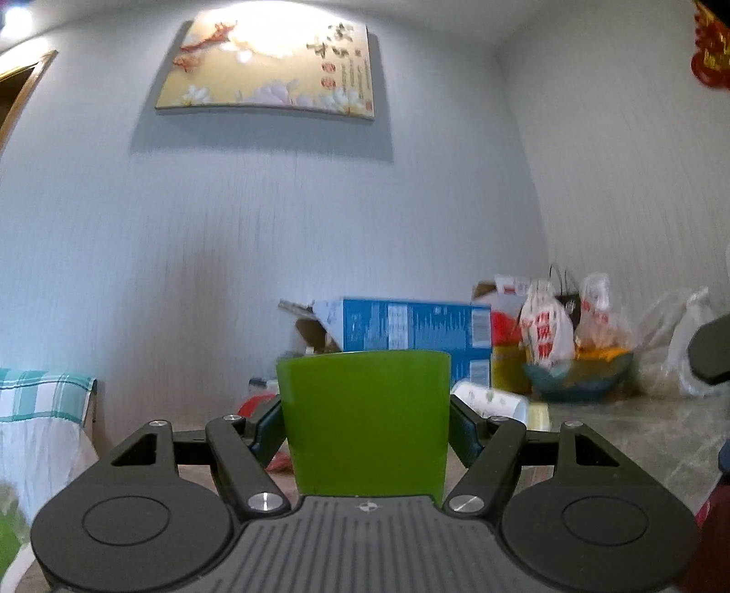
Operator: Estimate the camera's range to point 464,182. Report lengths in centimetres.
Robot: roughly 101.4 cm
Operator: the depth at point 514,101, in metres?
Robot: roughly 1.168 m
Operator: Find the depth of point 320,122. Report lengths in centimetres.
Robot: roughly 87.7 cm
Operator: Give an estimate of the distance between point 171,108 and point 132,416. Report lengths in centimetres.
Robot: roughly 83.9 cm
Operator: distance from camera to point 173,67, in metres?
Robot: roughly 0.717 m
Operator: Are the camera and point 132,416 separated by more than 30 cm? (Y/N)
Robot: Y
